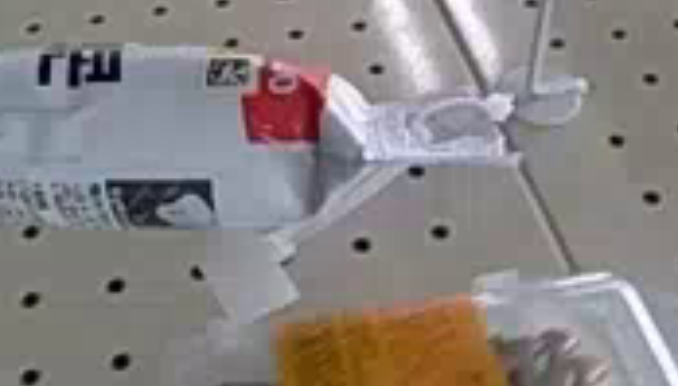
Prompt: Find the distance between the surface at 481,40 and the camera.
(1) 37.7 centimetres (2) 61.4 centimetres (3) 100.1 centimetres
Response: (1) 37.7 centimetres

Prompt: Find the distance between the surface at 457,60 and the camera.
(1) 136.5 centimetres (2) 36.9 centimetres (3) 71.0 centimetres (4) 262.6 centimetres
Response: (2) 36.9 centimetres

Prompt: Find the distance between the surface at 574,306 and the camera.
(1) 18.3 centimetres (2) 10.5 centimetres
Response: (1) 18.3 centimetres

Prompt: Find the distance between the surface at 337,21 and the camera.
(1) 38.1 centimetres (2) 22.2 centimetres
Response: (1) 38.1 centimetres

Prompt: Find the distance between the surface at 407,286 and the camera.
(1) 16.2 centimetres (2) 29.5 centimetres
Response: (2) 29.5 centimetres

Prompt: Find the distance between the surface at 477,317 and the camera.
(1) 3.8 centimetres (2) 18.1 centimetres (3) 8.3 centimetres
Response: (2) 18.1 centimetres

